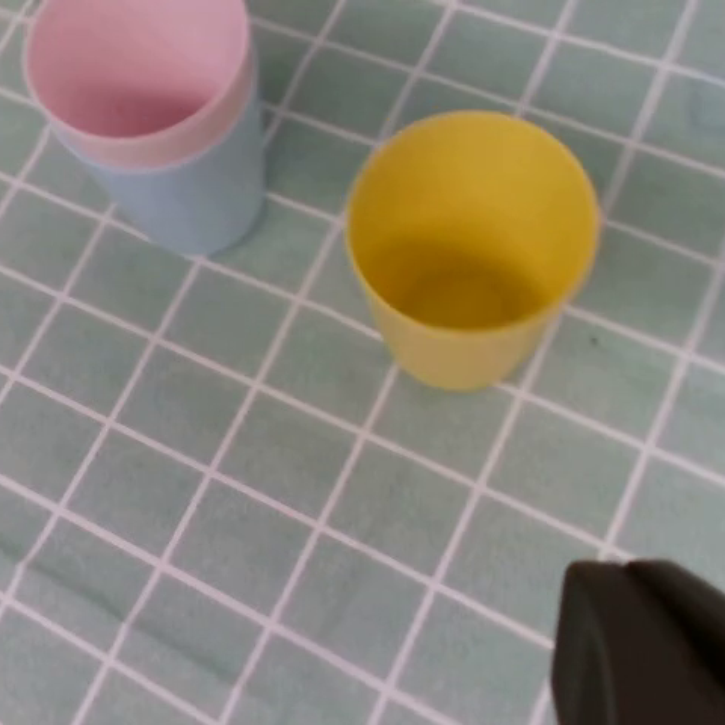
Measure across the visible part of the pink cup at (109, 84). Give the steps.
True size ≈ 7.7 cm
Endpoints: (29, 84), (252, 84)
Size in the image = 252 − 29 = 223 px
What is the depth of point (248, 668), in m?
0.340
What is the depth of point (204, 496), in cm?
36.3
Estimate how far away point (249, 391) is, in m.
0.374
